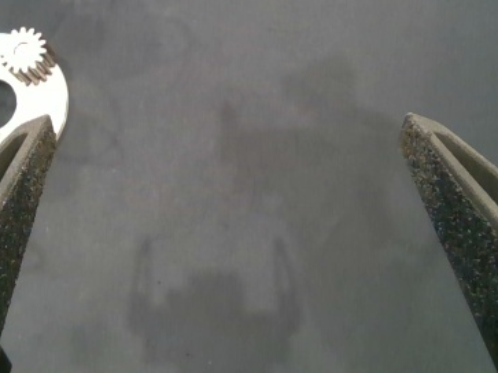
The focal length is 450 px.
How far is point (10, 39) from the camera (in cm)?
40.5
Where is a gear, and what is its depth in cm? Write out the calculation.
Location: (29, 58)
Endpoints: (16, 77), (40, 37)
Apparent span = √((40 - 16)² + (77 - 37)²) = 47 px
Actual span ≈ 4.1 cm
Depth = focal length · actual span / apparent span = 450 · 4.1 / 47 = 39.3 cm
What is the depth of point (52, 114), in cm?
38.8
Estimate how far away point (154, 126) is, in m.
0.39
